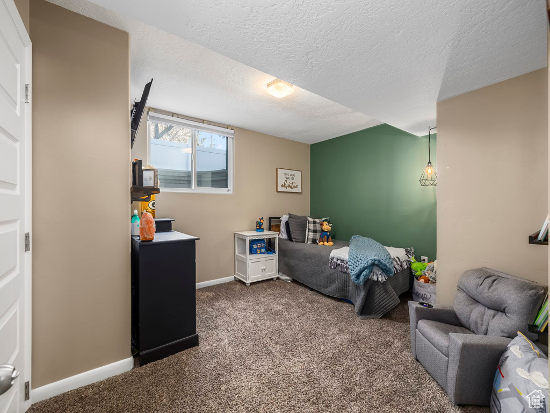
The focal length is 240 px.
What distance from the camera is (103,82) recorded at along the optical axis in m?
1.63

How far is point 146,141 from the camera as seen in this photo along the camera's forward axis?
3070 millimetres

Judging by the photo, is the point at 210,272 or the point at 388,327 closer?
the point at 388,327

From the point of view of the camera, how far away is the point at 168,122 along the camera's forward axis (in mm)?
3213

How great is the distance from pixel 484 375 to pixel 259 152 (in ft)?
11.9

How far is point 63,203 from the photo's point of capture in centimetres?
150

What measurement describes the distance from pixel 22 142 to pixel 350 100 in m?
2.35

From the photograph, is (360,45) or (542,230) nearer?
(542,230)

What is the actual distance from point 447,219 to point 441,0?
62.0 inches

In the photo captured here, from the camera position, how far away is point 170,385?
5.14 feet

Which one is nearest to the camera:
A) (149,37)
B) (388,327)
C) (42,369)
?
(42,369)

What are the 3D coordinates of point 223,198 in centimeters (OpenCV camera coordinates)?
(-80, -13, 372)

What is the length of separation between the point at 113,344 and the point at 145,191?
1.10m

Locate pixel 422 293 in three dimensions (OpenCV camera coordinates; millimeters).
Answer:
(1683, 997, 2732)

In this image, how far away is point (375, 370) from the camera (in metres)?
1.73

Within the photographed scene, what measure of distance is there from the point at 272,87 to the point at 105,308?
2.34m

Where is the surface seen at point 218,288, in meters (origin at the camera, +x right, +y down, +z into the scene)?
(-0.81, 1.17, 3.41)

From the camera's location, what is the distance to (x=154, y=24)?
4.45 feet

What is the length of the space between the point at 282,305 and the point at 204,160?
2.32 m

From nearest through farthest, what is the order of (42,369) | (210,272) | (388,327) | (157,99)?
1. (42,369)
2. (388,327)
3. (157,99)
4. (210,272)

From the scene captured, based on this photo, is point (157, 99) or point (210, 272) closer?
point (157, 99)

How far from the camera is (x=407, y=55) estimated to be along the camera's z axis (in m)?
1.54

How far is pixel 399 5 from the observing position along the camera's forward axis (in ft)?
3.84
